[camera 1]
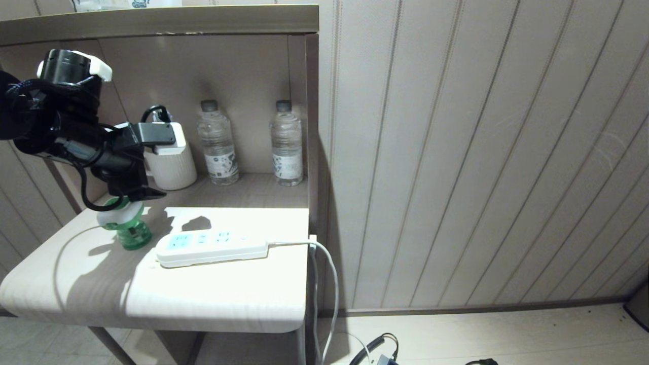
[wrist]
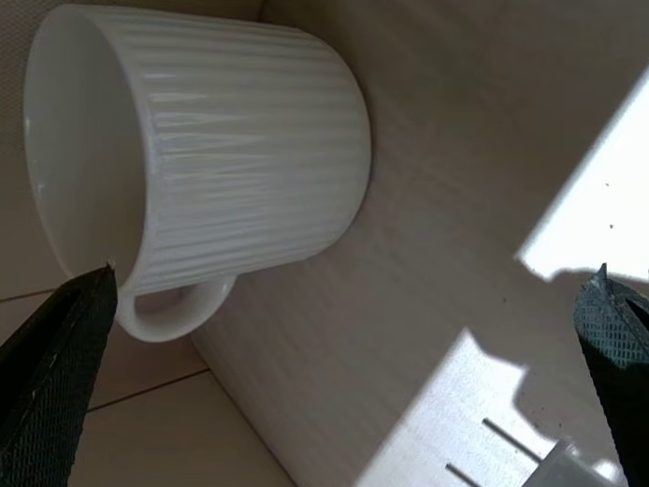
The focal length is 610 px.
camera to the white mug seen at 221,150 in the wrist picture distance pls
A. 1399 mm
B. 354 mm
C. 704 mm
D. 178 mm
D
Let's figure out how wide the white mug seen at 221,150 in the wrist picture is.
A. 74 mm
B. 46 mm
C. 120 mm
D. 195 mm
C
